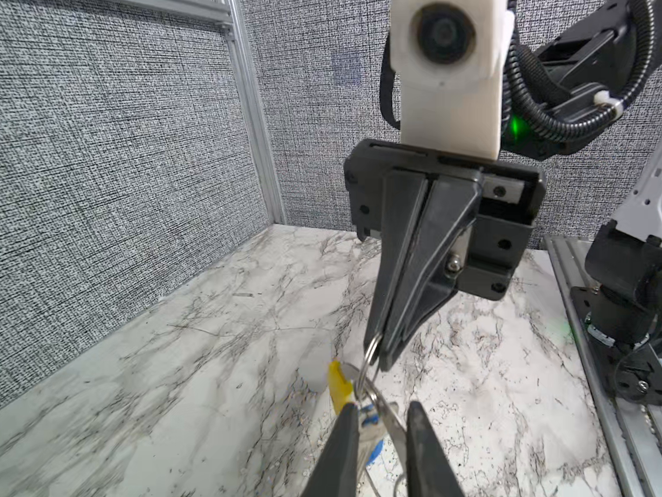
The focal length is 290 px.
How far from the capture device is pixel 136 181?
0.62 meters

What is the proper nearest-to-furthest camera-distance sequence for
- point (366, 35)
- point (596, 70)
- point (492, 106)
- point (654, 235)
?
1. point (492, 106)
2. point (596, 70)
3. point (654, 235)
4. point (366, 35)

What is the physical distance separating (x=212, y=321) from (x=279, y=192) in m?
0.46

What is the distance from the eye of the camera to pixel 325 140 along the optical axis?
2.525ft

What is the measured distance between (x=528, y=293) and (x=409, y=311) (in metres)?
0.47

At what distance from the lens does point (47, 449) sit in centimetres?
38.7

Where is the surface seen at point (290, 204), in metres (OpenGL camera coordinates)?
(-0.111, 0.122, -0.909)

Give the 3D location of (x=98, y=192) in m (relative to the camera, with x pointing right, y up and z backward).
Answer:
(-0.381, 0.088, -0.568)

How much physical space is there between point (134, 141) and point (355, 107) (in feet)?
1.46

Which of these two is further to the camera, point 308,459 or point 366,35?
point 366,35

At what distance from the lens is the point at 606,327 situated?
0.33 m

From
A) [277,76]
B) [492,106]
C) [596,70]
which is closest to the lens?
[492,106]

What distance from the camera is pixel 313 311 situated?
514mm

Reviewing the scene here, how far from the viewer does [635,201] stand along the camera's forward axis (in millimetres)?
281

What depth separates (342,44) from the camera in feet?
2.15

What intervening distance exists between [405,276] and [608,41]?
8.94 inches

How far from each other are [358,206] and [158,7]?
64.8 centimetres

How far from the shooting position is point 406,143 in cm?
15.6

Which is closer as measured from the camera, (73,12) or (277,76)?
(73,12)

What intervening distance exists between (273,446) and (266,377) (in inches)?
3.67

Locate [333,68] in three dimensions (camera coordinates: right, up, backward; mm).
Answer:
(11, 386, -686)

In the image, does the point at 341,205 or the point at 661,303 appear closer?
the point at 661,303

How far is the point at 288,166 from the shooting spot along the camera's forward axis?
2.809 ft
